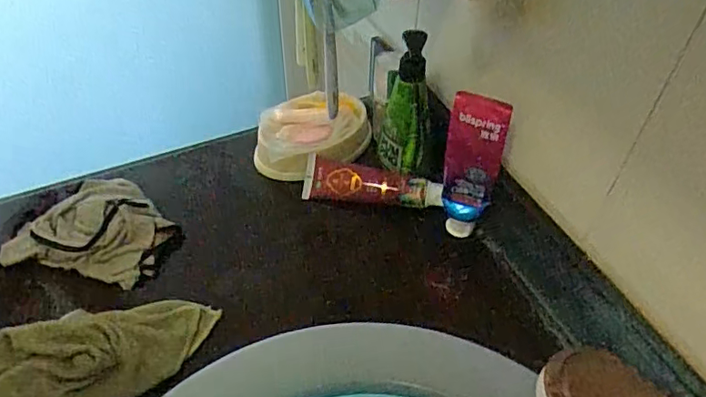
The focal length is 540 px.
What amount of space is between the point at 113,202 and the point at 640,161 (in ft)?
1.704

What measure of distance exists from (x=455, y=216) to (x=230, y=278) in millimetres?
248

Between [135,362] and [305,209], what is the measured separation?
9.57 inches

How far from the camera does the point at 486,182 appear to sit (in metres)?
0.536

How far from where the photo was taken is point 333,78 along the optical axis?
54.8cm

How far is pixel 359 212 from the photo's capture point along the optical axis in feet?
1.986

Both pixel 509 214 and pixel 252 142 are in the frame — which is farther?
pixel 252 142

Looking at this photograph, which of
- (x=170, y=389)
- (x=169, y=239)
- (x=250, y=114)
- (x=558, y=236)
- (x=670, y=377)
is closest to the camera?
(x=670, y=377)

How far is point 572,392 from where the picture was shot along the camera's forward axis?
39.3 cm

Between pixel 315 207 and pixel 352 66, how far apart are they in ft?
0.901

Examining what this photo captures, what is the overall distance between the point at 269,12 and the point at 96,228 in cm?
28.1

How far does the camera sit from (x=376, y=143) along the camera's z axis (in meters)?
0.619

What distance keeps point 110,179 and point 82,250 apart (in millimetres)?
114

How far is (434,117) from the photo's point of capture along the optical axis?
56.8 centimetres

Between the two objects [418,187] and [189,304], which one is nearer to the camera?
[189,304]

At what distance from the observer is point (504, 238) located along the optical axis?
0.554 metres

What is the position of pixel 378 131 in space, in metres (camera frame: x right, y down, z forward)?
(0.030, -0.076, 0.614)

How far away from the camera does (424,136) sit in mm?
581

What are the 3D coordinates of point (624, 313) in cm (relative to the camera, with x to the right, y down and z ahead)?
(21.6, 9.2, 42.9)

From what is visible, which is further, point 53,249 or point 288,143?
point 288,143

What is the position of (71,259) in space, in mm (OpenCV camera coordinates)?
(-282, 62, 541)

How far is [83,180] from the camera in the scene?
24.62 inches

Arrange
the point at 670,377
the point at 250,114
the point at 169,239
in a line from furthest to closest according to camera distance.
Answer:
the point at 250,114 > the point at 169,239 > the point at 670,377
